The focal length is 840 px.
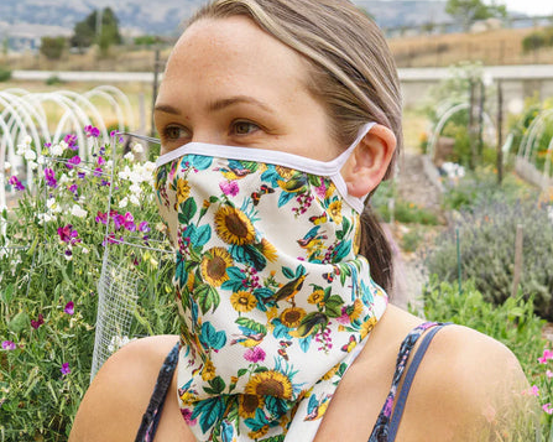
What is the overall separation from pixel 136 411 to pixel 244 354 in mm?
272

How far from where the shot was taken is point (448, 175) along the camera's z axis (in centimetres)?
1515

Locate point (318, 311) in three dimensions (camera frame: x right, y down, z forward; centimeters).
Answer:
(7, 15, 137)

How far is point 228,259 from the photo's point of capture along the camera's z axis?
54.0 inches

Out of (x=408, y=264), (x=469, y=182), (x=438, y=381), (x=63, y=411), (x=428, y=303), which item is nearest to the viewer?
(x=438, y=381)

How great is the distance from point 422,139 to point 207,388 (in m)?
19.9

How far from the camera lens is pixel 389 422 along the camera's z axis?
126 cm

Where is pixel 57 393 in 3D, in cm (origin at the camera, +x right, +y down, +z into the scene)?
(-65, 51, 249)

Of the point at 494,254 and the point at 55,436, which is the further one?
the point at 494,254

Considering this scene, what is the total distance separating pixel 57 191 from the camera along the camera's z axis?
9.68ft

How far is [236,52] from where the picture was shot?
4.29 feet

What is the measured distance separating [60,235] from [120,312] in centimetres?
47

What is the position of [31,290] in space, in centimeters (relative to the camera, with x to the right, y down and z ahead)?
(-80, 23, 275)

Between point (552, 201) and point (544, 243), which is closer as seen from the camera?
point (544, 243)

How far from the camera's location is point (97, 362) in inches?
85.8

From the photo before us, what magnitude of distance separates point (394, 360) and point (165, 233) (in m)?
1.59

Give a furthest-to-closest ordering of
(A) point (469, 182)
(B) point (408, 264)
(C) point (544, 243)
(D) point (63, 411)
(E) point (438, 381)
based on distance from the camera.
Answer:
(A) point (469, 182), (B) point (408, 264), (C) point (544, 243), (D) point (63, 411), (E) point (438, 381)

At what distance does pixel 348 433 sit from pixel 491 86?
76.8 ft

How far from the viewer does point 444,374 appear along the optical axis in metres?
1.26

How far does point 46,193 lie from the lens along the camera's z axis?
2.94m

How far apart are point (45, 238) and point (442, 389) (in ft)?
6.14

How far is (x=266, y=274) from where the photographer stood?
1356mm

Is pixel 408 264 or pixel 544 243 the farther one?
pixel 408 264
